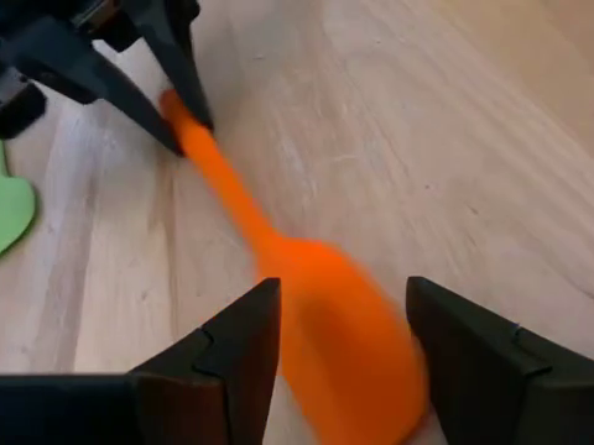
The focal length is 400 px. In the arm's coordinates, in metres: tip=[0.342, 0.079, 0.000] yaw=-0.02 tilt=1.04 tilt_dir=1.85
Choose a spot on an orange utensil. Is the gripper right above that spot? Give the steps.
Orange utensil: at (353, 368)
Where the gripper would land: (349, 298)
Error right in the image ≈ -0.001 m
Error up in the image ≈ -0.019 m
Image right, in the arm's axes = (cos(yaw), sin(yaw)) = (cos(-0.02), sin(-0.02)) = (1.000, -0.020)
Image up, in the arm's axes = (-sin(yaw), cos(yaw)) = (0.020, 1.000)
Move = error right × image right + error up × image up = -0.001 × (1.000, -0.020) + (-0.019) × (0.020, 1.000) = (-0.001, -0.019) m
New position = tip + move = (0.342, 0.079) + (-0.001, -0.019) = (0.341, 0.060) m
Distance to move = √((-0.001)² + (-0.019)²) = 0.019 m
Lined up (within 0.02 m)? 0.019 < 0.02, so yes
